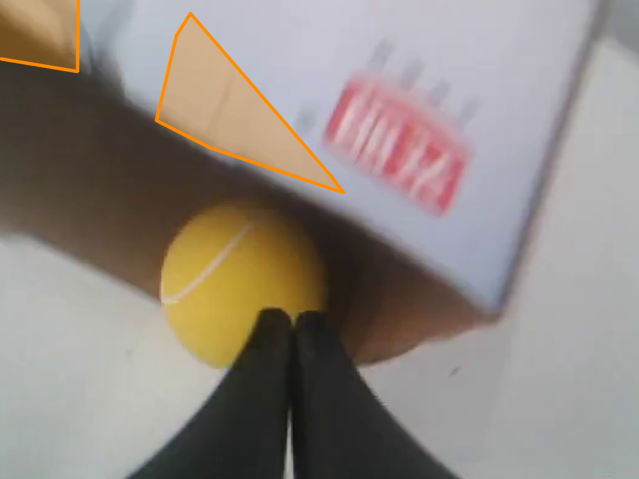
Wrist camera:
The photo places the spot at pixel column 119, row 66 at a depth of 4.8 in.
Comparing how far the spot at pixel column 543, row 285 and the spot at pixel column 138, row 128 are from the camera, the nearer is the spot at pixel column 138, row 128.
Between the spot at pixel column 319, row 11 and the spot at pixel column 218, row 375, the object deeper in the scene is the spot at pixel column 218, row 375.
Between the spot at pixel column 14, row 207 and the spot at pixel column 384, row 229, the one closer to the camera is the spot at pixel column 384, row 229.
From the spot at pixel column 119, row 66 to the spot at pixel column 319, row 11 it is 1.9 in.
